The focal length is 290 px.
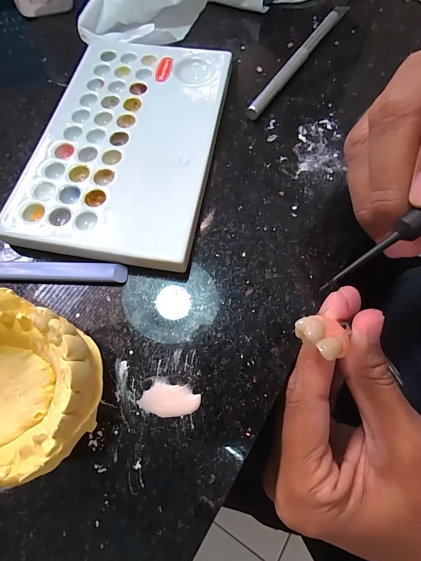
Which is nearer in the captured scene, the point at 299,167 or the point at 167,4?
the point at 299,167

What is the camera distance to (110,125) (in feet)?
0.557

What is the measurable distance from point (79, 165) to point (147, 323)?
93mm

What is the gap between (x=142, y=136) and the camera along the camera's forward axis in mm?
167

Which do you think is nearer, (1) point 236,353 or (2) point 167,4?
(1) point 236,353

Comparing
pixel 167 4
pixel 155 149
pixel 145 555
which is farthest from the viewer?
pixel 167 4

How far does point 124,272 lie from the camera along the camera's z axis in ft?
0.459

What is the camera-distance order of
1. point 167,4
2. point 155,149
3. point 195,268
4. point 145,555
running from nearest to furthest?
point 145,555
point 195,268
point 155,149
point 167,4

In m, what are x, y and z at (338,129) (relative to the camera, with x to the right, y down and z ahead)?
(0.076, -0.089, 0.180)

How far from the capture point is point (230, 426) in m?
0.112

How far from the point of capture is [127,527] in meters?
0.098

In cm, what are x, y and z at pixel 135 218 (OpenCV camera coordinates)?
(-3.7, -3.1, 14.7)

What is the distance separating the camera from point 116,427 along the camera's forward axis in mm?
112

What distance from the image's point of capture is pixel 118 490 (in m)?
0.103

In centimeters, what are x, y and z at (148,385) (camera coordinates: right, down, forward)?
(-2.6, 4.4, 12.0)

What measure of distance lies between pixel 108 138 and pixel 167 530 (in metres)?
0.185

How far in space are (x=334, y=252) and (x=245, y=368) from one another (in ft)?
0.239

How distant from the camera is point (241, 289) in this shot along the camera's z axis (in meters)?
0.138

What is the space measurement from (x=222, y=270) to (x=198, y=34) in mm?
195

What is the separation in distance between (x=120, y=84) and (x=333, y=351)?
7.64 inches

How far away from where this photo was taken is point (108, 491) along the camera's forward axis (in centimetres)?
10.3

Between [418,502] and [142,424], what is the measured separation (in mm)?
108
